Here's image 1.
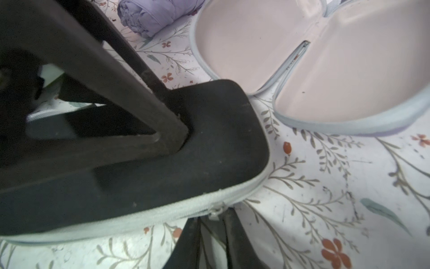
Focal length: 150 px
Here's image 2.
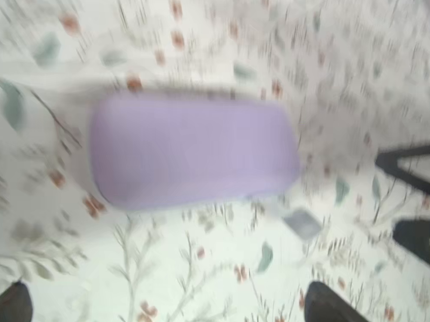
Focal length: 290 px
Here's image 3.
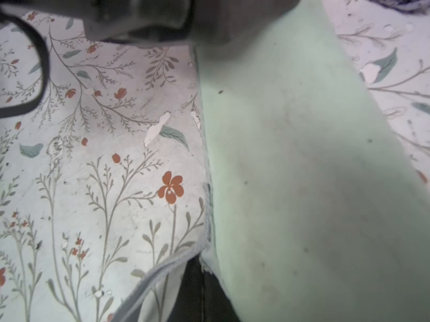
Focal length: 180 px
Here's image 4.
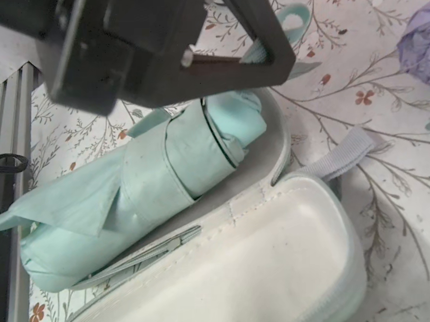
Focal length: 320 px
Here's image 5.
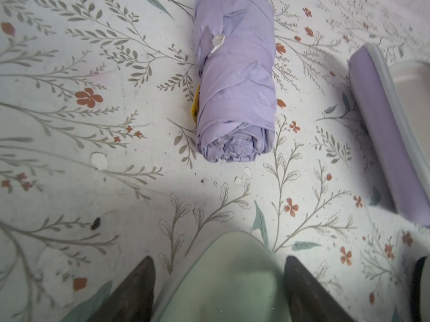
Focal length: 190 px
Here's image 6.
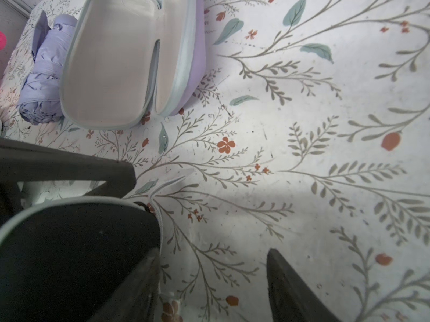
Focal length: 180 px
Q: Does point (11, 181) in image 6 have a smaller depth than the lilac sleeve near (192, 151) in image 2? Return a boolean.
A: true
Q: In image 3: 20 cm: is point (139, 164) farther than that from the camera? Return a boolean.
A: false
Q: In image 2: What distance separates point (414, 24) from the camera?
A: 52.9 cm
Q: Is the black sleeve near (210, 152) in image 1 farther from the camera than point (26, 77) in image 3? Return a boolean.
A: false
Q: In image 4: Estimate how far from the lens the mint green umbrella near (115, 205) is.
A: 18.8 cm
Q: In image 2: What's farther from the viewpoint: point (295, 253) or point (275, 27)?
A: point (275, 27)
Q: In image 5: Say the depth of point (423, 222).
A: 14.5 cm
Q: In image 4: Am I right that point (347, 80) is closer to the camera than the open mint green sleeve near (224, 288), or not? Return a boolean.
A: false
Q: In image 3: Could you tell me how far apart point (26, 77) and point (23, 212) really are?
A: 15.3 cm
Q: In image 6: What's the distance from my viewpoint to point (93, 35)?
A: 20.2 cm
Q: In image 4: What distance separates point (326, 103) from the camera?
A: 20.5 cm
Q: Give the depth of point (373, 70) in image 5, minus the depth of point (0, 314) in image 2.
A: 9.7 cm
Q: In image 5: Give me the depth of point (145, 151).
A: 12.6 cm
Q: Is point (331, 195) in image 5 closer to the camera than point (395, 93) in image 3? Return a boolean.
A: false
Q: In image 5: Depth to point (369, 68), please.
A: 17.5 cm
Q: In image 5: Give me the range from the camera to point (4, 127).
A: 10.8 cm
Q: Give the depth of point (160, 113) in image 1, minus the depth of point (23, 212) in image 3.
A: -5.9 cm
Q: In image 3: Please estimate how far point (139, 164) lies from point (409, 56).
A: 19.8 cm
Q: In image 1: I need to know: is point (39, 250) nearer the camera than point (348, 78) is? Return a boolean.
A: true
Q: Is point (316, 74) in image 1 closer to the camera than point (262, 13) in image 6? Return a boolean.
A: true
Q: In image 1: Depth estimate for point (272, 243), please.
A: 9.1 cm
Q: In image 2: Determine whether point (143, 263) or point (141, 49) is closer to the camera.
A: point (143, 263)
